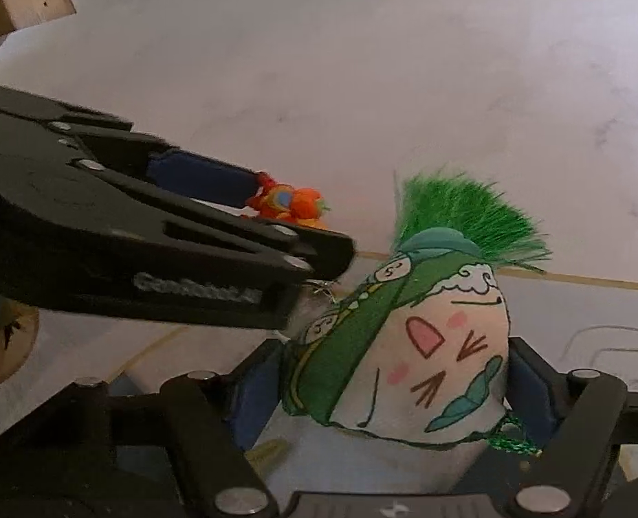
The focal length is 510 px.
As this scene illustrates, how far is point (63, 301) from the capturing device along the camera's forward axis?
0.316 ft

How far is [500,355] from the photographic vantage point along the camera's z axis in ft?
0.394

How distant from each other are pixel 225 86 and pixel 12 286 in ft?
0.931

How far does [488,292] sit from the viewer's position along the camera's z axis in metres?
0.129

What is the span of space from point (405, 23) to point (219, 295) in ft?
0.970

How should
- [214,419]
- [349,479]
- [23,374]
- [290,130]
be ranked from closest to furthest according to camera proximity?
[214,419], [349,479], [23,374], [290,130]

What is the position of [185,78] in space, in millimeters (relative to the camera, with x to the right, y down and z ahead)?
(-105, -135, 368)

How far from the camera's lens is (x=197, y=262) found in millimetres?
111

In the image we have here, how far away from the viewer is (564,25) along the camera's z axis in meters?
0.298

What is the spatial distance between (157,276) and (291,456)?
0.343 ft

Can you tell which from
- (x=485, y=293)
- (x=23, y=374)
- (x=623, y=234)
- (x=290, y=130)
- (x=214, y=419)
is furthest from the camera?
(x=290, y=130)

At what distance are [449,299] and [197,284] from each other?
6.1 cm

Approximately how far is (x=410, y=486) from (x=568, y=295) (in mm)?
97

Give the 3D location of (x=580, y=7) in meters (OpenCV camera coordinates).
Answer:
(0.188, -0.185, 0.309)

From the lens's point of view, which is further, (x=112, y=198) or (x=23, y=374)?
(x=23, y=374)

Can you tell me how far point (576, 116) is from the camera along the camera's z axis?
24.6 cm

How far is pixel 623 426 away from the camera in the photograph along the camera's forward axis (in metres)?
0.077

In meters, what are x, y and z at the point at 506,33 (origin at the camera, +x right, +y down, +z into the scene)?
(0.123, -0.152, 0.307)

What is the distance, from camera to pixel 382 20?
350 mm

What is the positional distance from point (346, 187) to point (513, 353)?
0.501 ft

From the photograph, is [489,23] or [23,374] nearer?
[23,374]

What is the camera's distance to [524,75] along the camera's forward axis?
0.276 metres

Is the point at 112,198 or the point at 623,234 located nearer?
the point at 112,198
